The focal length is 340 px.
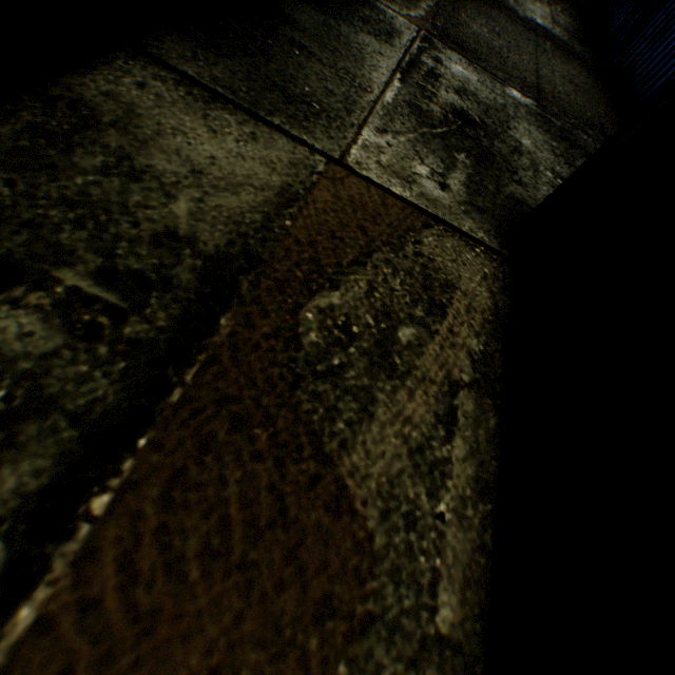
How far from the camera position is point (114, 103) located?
2334 millimetres

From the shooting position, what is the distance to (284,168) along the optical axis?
263 cm

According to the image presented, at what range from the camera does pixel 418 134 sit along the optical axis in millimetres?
3617

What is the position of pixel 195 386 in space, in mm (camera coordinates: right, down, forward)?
(-699, 242, 1663)

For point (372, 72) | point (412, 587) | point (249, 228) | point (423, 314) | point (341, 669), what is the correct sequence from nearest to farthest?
point (341, 669)
point (412, 587)
point (249, 228)
point (423, 314)
point (372, 72)

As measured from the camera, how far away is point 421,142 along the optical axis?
355cm

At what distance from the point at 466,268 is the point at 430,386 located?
1.23 meters

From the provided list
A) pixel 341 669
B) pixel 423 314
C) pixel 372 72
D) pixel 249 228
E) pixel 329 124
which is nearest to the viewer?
pixel 341 669

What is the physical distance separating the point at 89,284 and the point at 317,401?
1.32 metres

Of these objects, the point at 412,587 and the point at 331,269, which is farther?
the point at 331,269

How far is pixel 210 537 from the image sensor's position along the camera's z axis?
4.62 ft

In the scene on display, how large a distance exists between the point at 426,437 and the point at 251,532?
1.06m

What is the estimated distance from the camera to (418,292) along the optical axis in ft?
8.21

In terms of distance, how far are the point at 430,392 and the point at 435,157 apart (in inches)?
104

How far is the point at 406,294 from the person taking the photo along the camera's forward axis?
2.45 m

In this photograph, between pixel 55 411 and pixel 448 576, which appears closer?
pixel 55 411

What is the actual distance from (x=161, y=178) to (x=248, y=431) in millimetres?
1724

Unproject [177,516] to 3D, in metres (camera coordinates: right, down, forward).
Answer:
(-0.66, 0.74, 1.40)

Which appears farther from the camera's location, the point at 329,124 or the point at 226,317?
the point at 329,124

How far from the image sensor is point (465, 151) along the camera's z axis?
3.81m

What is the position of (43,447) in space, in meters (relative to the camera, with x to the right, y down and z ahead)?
(-1.18, 0.44, 1.36)

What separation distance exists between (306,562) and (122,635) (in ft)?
2.26

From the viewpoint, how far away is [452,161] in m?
3.60
